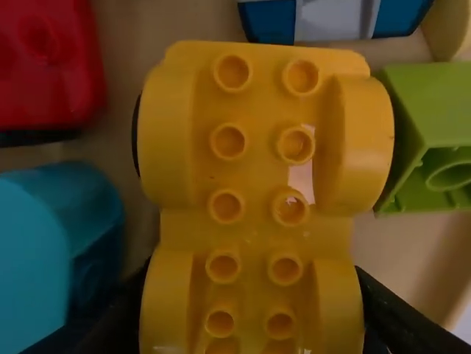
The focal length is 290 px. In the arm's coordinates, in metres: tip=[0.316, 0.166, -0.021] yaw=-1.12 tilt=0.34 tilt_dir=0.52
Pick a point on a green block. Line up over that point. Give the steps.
Green block: at (433, 132)
Spot straight below the gripper: (243, 284)
Error right in the picture ≈ 0.043 m
Error up in the picture ≈ 0.048 m
Picture right, in the arm's axes = (cos(yaw), sin(yaw)) = (cos(-1.12), sin(-1.12)) = (0.436, -0.900)
Picture up, in the arm's axes = (-sin(yaw), cos(yaw)) = (0.900, 0.436)
Move = error right · picture right + error up · picture up = 0.043 · (0.436, -0.900) + 0.048 · (0.900, 0.436) = (0.062, -0.018) m
Target = tip + move = (0.316, 0.166) + (0.062, -0.018) = (0.378, 0.148) m
Length of the move = √(0.062² + (-0.018)²) = 0.065 m
Already lined up (within 0.02 m)? 0.065 ≥ 0.02, so no
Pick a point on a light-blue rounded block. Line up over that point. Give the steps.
Light-blue rounded block: at (44, 244)
Spot straight below the gripper: (243, 284)
Error right in the picture ≈ -0.045 m
Error up in the picture ≈ 0.024 m
Picture right, in the arm's axes = (cos(yaw), sin(yaw)) = (cos(-1.12), sin(-1.12)) = (0.436, -0.900)
Picture up, in the arm's axes = (-sin(yaw), cos(yaw)) = (0.900, 0.436)
Move = error right · picture right + error up · picture up = -0.045 · (0.436, -0.900) + 0.024 · (0.900, 0.436) = (0.002, 0.051) m
Target = tip + move = (0.316, 0.166) + (0.002, 0.051) = (0.318, 0.217) m
Length of the move = √(0.002² + 0.051²) = 0.051 m
Already lined up (within 0.02 m)? 0.051 ≥ 0.02, so no
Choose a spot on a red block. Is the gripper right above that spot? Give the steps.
Red block: at (51, 60)
Spot straight below the gripper: (243, 284)
Error right in the picture ≈ -0.045 m
Error up in the picture ≈ 0.066 m
Picture right, in the arm's axes = (cos(yaw), sin(yaw)) = (cos(-1.12), sin(-1.12)) = (0.436, -0.900)
Picture up, in the arm's axes = (-sin(yaw), cos(yaw)) = (0.900, 0.436)
Move = error right · picture right + error up · picture up = -0.045 · (0.436, -0.900) + 0.066 · (0.900, 0.436) = (0.040, 0.069) m
Target = tip + move = (0.316, 0.166) + (0.040, 0.069) = (0.356, 0.235) m
Length of the move = √(0.040² + 0.069²) = 0.080 m
Lined up (within 0.02 m)? 0.080 ≥ 0.02, so no
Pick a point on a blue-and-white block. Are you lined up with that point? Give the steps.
Blue-and-white block: at (335, 18)
Spot straight below the gripper: (243, 284)
Error right in the picture ≈ 0.025 m
Error up in the picture ≈ 0.079 m
Picture right, in the arm's axes = (cos(yaw), sin(yaw)) = (cos(-1.12), sin(-1.12)) = (0.436, -0.900)
Picture up, in the arm's axes = (-sin(yaw), cos(yaw)) = (0.900, 0.436)
Move = error right · picture right + error up · picture up = 0.025 · (0.436, -0.900) + 0.079 · (0.900, 0.436) = (0.082, 0.012) m
Target = tip + move = (0.316, 0.166) + (0.082, 0.012) = (0.398, 0.178) m
Length of the move = √(0.082² + 0.012²) = 0.083 m
Lined up (within 0.02 m)? 0.083 ≥ 0.02, so no
